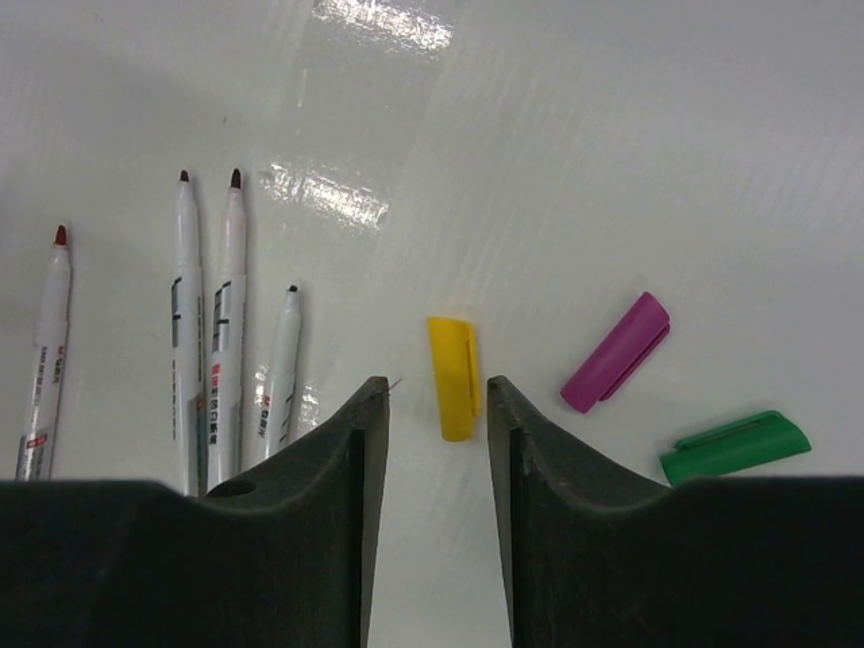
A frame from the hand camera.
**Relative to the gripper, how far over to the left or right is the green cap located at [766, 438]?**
About 3.9 inches to the right.

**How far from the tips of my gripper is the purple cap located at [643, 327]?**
approx 2.6 inches

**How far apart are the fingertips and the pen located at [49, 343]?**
About 6.1 inches straight-line.

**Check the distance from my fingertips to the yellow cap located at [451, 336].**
About 1.0 inches from the yellow cap located at [451, 336].

